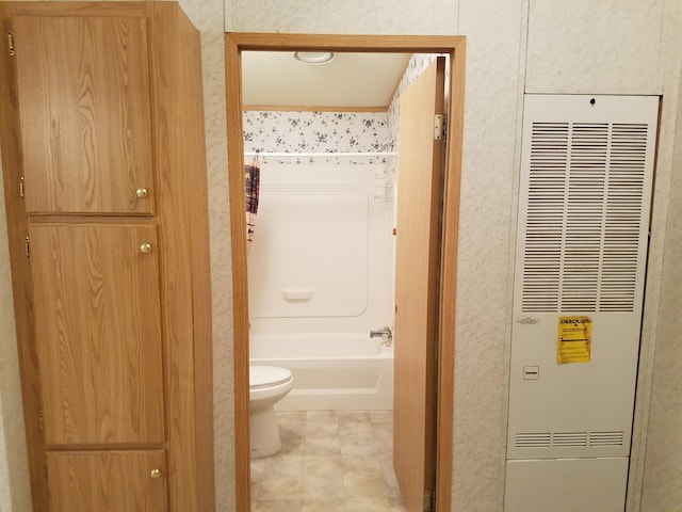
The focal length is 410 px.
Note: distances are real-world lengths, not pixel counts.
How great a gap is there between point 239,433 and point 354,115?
3025 mm

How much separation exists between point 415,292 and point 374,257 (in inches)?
73.1

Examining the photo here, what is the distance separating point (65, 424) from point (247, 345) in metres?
0.63

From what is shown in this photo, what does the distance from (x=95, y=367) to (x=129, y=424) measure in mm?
213

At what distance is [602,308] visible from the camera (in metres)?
1.65

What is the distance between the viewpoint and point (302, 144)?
3852 millimetres

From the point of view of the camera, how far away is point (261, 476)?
8.01 ft

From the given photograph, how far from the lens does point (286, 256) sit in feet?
12.5

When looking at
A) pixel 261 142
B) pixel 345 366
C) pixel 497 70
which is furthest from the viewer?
pixel 261 142

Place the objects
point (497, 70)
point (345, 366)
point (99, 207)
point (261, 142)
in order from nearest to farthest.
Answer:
point (99, 207)
point (497, 70)
point (345, 366)
point (261, 142)

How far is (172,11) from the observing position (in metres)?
1.21

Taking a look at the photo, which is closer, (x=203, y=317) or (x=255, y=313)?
(x=203, y=317)

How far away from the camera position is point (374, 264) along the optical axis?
381 centimetres

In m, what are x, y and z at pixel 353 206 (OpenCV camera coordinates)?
(0.11, -0.45, 3.76)

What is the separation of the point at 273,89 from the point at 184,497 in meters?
2.90

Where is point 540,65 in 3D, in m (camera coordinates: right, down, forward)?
(0.74, -0.71, 1.54)

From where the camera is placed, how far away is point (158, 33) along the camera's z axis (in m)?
1.21

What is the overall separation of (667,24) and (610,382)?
139 centimetres

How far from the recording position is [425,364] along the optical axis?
69.4 inches

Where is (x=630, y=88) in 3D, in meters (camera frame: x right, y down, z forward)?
(1.09, -0.63, 1.56)

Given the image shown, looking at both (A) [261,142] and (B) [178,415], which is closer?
(B) [178,415]

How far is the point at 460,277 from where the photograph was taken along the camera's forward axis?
1.62m

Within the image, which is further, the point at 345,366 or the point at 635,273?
the point at 345,366
